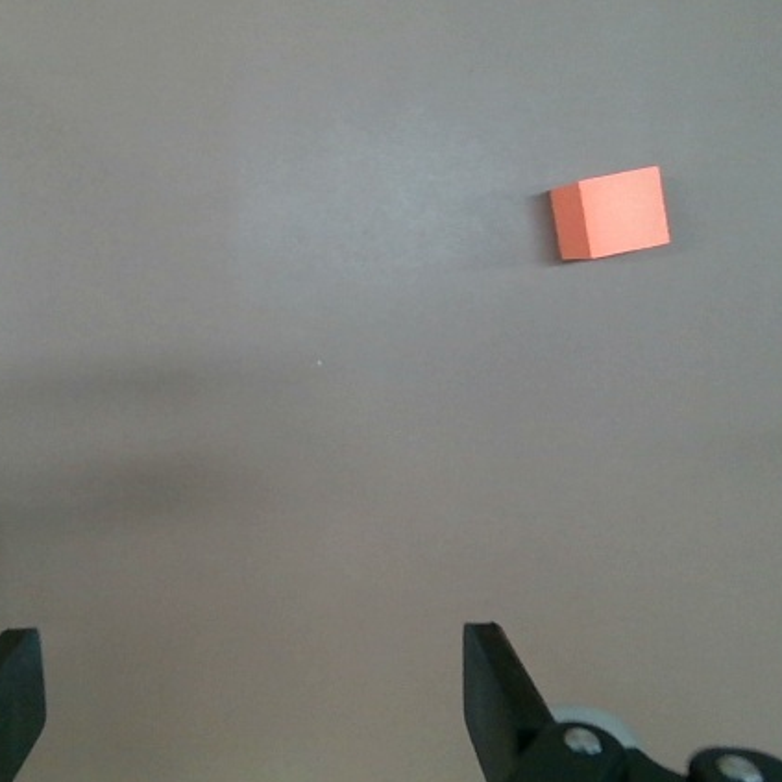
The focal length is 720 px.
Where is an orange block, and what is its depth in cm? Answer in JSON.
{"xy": [607, 215], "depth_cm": 53.3}
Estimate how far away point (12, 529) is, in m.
0.613
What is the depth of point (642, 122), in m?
0.581
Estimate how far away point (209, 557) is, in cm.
61.9
